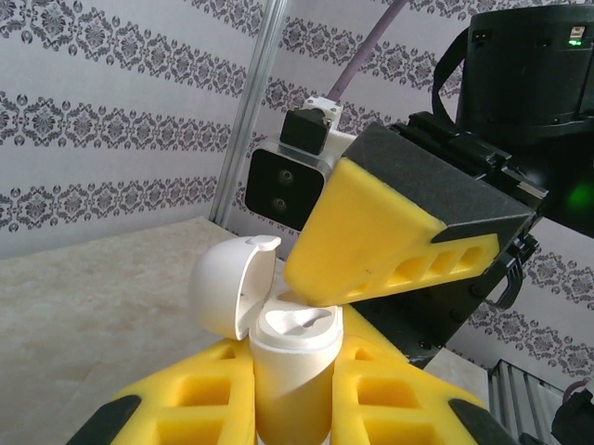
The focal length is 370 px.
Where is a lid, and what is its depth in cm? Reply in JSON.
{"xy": [232, 277], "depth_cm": 7.6}
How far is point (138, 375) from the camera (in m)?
0.420
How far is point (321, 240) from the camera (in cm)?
9.8
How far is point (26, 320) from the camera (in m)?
0.441
